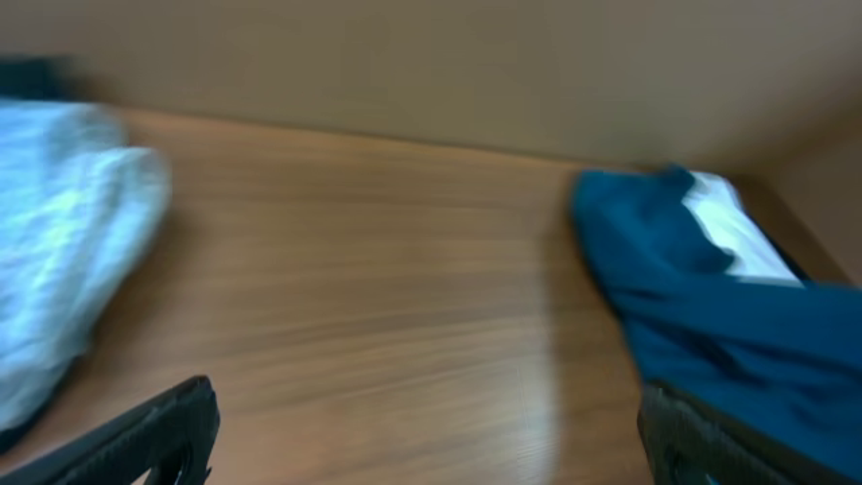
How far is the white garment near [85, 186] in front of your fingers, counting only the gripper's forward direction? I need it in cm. 17.4
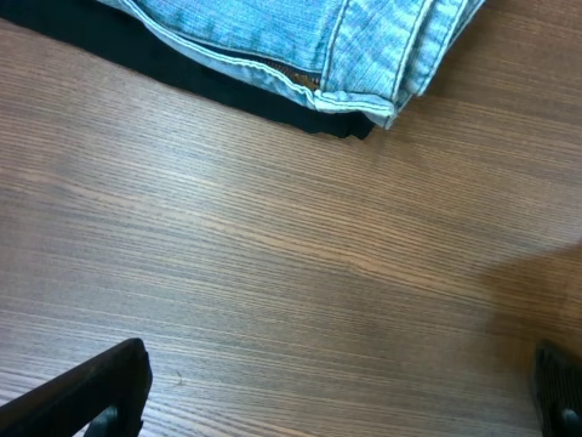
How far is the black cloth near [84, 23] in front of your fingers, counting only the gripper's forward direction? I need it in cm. 20.1
